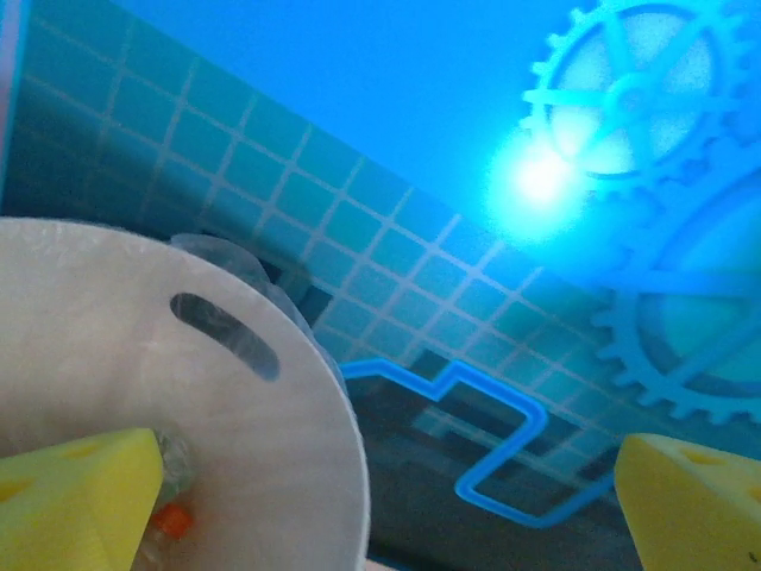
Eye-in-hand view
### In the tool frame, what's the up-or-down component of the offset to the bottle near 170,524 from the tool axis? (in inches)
down by 10 in

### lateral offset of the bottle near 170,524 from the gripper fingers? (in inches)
left by 6 in

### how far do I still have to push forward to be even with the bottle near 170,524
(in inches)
6 in

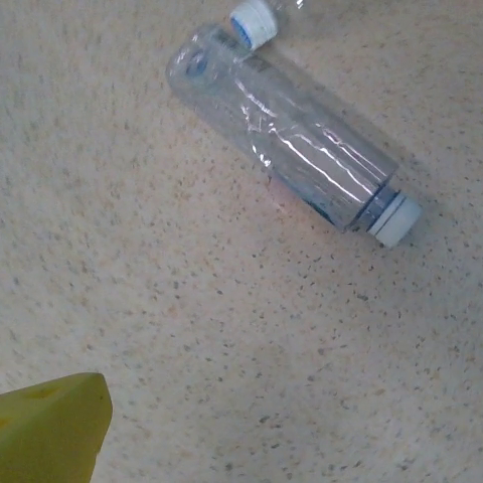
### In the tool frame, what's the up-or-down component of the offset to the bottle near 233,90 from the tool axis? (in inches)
up by 2 in

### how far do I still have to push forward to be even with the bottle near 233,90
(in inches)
8 in

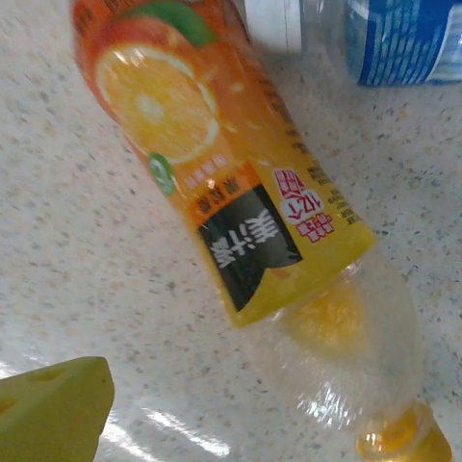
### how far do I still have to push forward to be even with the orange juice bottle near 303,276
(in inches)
1 in

